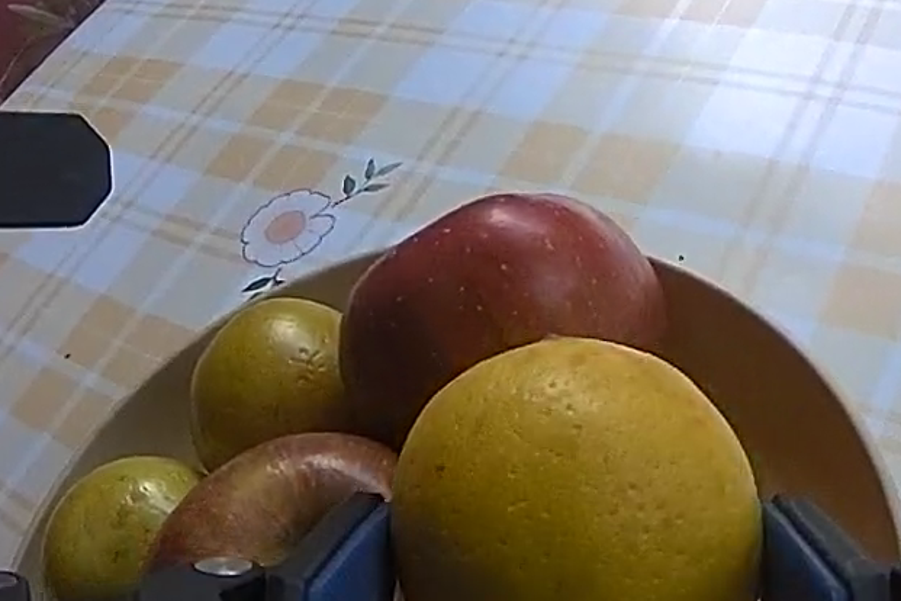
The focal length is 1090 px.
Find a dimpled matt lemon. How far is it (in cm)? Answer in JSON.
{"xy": [573, 500], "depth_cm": 11.9}
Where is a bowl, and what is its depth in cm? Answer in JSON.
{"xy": [798, 434], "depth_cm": 21.0}
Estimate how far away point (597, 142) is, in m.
0.315
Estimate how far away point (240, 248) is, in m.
0.321
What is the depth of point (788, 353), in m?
0.213
